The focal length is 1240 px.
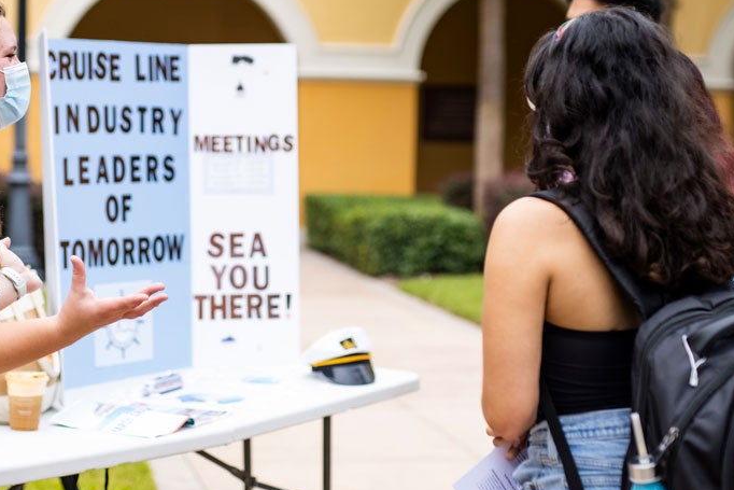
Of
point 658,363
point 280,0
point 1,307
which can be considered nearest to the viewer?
point 658,363

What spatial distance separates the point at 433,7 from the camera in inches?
675

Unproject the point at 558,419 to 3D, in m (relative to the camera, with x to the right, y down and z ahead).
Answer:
(0.33, 0.30, 2.21)

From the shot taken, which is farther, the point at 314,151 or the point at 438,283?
the point at 314,151

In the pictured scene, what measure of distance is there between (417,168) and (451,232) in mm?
8363

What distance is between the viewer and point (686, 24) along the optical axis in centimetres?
1771

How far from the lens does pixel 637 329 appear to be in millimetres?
2200

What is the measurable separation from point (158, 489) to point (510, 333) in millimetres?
3772

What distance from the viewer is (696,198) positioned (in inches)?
85.0

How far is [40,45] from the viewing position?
3.56 m

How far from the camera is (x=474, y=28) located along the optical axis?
21.8 meters

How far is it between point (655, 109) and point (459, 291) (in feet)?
32.0

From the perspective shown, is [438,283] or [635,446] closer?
[635,446]

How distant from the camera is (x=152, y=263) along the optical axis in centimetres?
404

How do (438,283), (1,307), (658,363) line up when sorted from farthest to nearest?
(438,283) > (1,307) > (658,363)

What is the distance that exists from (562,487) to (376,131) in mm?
15082

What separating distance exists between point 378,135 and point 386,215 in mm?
3917

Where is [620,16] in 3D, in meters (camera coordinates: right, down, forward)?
(0.45, -0.41, 2.24)

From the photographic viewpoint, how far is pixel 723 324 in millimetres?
2039

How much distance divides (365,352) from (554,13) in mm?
18703

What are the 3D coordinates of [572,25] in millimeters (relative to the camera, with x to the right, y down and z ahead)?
(363, -391, 2235)

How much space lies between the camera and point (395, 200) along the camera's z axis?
15.4 m

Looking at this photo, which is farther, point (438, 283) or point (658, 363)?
point (438, 283)
